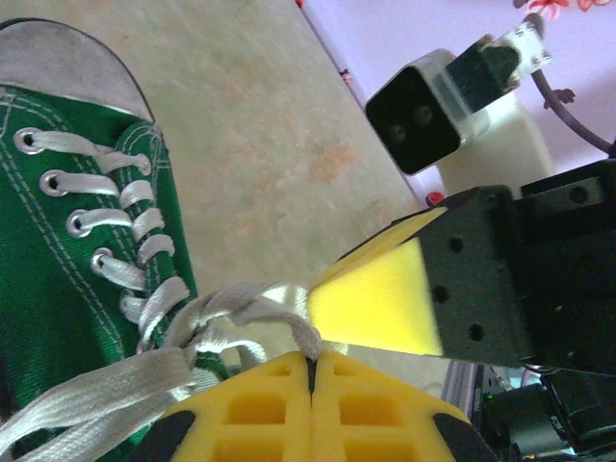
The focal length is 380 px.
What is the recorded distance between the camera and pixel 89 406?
0.086 metres

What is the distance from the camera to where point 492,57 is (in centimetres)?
14.8

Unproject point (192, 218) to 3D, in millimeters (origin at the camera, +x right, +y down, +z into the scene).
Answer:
(-68, -7, 223)

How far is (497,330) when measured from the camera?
0.395ft

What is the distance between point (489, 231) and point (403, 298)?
41 millimetres

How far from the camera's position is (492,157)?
159 millimetres

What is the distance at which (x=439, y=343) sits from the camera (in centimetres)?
11.2

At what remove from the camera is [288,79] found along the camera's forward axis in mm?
461

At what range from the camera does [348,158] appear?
492 millimetres

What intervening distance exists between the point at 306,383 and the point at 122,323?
0.078 meters

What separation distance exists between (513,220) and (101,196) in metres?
0.146

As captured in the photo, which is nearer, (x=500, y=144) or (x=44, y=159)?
(x=44, y=159)

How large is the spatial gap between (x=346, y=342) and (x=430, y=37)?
26.85 inches

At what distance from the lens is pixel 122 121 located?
158 millimetres

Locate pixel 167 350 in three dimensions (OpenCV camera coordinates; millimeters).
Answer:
(-35, 30, 94)

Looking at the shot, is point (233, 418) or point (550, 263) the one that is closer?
point (233, 418)

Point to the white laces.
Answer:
(242, 304)

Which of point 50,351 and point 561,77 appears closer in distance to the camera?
point 50,351
